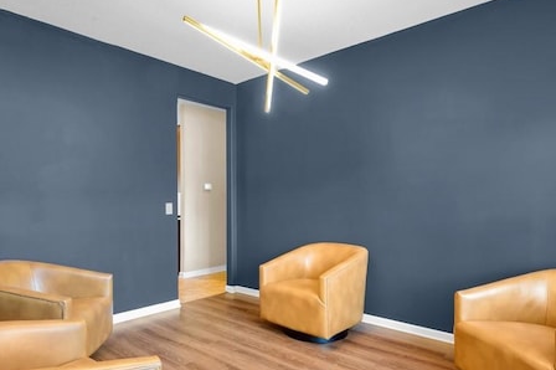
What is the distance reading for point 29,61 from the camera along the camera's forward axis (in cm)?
325

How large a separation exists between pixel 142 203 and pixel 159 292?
102cm

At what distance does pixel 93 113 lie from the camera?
3665 mm

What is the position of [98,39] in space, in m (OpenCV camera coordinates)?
(-1.78, -1.44, 3.70)

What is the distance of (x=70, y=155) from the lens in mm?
3472

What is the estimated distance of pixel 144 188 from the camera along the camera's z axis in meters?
4.04

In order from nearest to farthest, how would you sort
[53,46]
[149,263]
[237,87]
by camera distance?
[53,46]
[149,263]
[237,87]

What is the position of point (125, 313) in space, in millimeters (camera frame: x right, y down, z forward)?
(-1579, 1336, 3777)

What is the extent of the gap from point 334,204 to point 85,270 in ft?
8.19

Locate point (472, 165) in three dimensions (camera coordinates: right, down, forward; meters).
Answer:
(1.62, -0.16, 3.18)

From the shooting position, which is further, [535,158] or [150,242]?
[150,242]

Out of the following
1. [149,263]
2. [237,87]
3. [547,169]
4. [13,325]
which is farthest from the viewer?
[237,87]

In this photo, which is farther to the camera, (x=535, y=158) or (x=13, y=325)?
(x=535, y=158)

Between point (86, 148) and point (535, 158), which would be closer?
point (535, 158)

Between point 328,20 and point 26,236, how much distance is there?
3245 mm

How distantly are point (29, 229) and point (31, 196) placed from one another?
282 mm

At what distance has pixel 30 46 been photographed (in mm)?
3260

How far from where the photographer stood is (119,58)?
3.89 metres

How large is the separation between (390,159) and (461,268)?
116 cm

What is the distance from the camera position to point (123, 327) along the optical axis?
357 centimetres

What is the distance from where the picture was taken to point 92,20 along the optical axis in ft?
10.9

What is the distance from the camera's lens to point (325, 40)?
3783 millimetres

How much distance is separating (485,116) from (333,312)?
204 cm
